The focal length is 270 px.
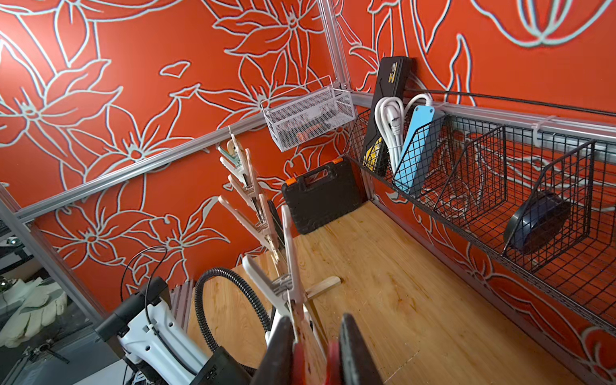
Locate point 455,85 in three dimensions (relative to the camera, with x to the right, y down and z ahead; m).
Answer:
(0.274, -0.185, 0.479)

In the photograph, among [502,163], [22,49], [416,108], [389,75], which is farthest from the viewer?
[22,49]

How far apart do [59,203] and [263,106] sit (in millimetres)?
640

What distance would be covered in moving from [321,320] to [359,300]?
0.348ft

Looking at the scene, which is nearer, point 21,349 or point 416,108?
point 416,108

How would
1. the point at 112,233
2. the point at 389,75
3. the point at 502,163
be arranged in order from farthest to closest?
the point at 112,233 → the point at 389,75 → the point at 502,163

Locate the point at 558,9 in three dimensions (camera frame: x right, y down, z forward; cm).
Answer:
(29.4, -20.0, 29.3)

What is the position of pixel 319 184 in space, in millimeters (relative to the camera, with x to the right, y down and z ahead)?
(44, -30, 972)

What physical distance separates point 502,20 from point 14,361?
61.84 inches

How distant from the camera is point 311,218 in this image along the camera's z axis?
100.8 cm

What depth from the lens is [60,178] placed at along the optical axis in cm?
79.1

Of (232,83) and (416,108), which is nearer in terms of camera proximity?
(416,108)

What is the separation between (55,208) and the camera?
31.58 inches

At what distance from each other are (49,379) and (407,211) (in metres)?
1.164

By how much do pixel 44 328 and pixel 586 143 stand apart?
1.360 meters

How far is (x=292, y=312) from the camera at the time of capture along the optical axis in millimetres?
291

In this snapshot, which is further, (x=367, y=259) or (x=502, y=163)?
(x=367, y=259)

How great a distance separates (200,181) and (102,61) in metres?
0.392

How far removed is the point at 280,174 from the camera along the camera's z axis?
97.8 cm

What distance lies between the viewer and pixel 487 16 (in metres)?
0.372

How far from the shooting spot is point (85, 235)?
0.866 meters

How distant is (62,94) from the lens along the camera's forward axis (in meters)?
0.720

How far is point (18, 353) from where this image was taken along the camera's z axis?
0.986 m
